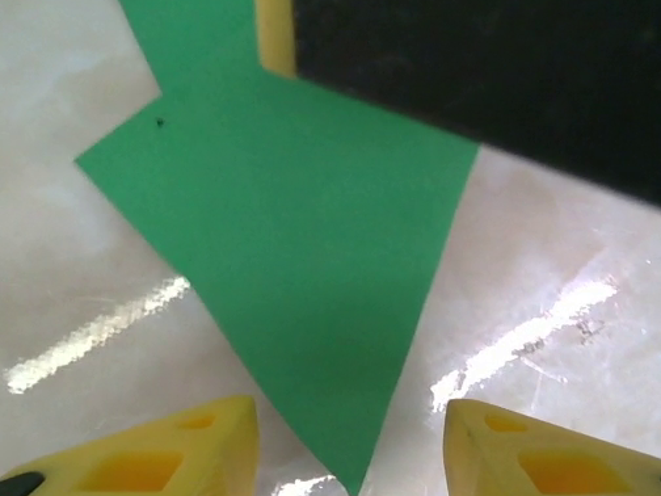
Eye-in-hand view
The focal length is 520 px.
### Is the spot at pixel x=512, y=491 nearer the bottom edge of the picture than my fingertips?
yes

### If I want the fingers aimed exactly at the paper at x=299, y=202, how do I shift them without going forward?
1.2 cm left and 2.6 cm up

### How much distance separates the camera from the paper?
about 11.8 cm

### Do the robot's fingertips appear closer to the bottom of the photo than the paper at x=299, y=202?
yes

